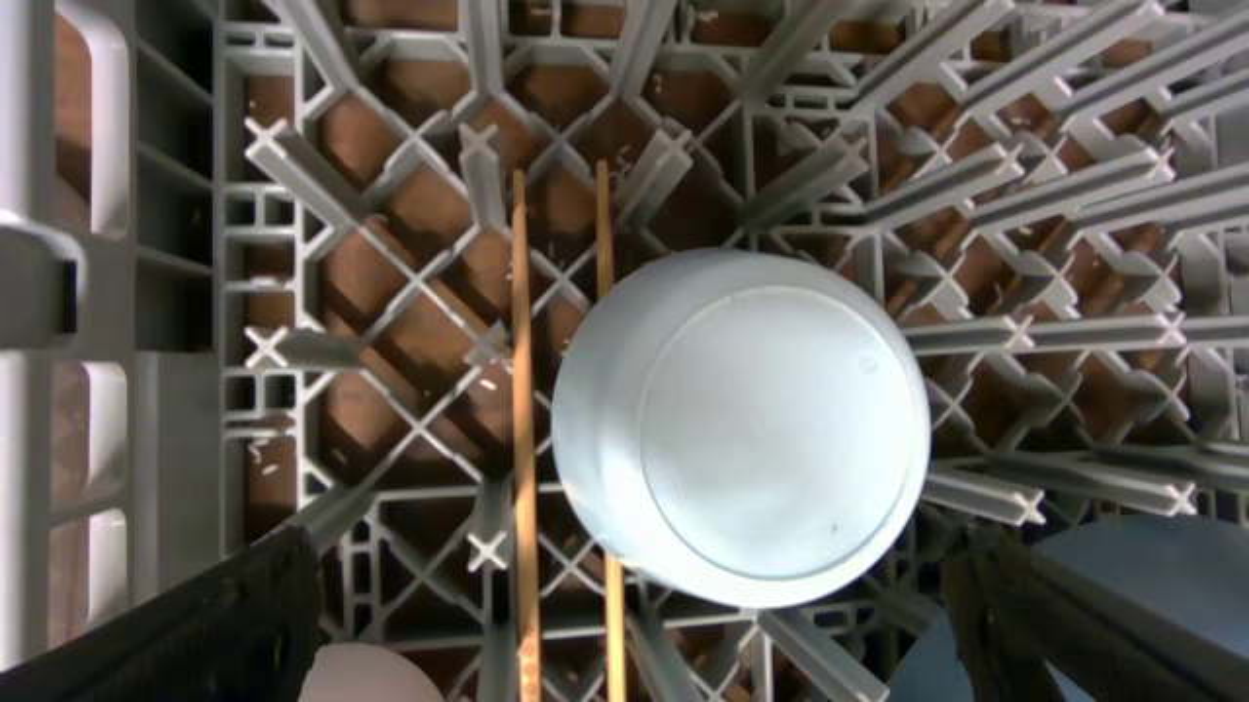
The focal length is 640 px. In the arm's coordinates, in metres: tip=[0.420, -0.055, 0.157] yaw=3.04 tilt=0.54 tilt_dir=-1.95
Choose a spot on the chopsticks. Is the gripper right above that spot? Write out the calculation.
Chopsticks: at (522, 390)
Going straight down, the gripper lands at: (563, 487)
Gap right in the picture ≈ -0.013 m
Gap up in the picture ≈ 0.031 m
Picture right, in the arm's axes = (cos(yaw), sin(yaw)) = (cos(3.04), sin(3.04)) = (-0.995, 0.101)
Picture up, in the arm's axes = (-sin(yaw), cos(yaw)) = (-0.101, -0.995)
Move = gap right × picture right + gap up × picture up = -0.013 × (-0.995, 0.101) + 0.031 × (-0.101, -0.995) = (0.010, -0.032) m
Target = tip + move = (0.420, -0.055) + (0.010, -0.032) = (0.430, -0.087) m
Length of the move = √(0.010² + (-0.032)²) = 0.034 m
Lined up (within 0.02 m)? 0.034 ≥ 0.02, so no
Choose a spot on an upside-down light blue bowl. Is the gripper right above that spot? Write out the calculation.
Upside-down light blue bowl: at (738, 424)
Going straight down, the gripper lands at: (563, 487)
Gap right in the picture ≈ 0.044 m
Gap up in the picture ≈ 0.021 m
Picture right, in the arm's axes = (cos(yaw), sin(yaw)) = (cos(3.04), sin(3.04)) = (-0.995, 0.101)
Picture up, in the arm's axes = (-sin(yaw), cos(yaw)) = (-0.101, -0.995)
Move = gap right × picture right + gap up × picture up = 0.044 × (-0.995, 0.101) + 0.021 × (-0.101, -0.995) = (-0.046, -0.016) m
Target = tip + move = (0.420, -0.055) + (-0.046, -0.016) = (0.374, -0.071) m
Length of the move = √((-0.046)² + (-0.016)²) = 0.049 m
Lined up (within 0.02 m)? 0.049 ≥ 0.02, so no
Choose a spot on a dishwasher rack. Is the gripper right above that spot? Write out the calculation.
Dishwasher rack: at (1093, 233)
Going straight down, the gripper lands at: (563, 487)
Gap right in the picture ≈ 0.239 m
Gap up in the picture ≈ 0.105 m
Picture right, in the arm's axes = (cos(yaw), sin(yaw)) = (cos(3.04), sin(3.04)) = (-0.995, 0.101)
Picture up, in the arm's axes = (-sin(yaw), cos(yaw)) = (-0.101, -0.995)
Move = gap right × picture right + gap up × picture up = 0.239 × (-0.995, 0.101) + 0.105 × (-0.101, -0.995) = (-0.248, -0.080) m
Target = tip + move = (0.420, -0.055) + (-0.248, -0.080) = (0.172, -0.135) m
Length of the move = √((-0.248)² + (-0.080)²) = 0.261 m
Lined up (within 0.02 m)? 0.261 ≥ 0.02, so no
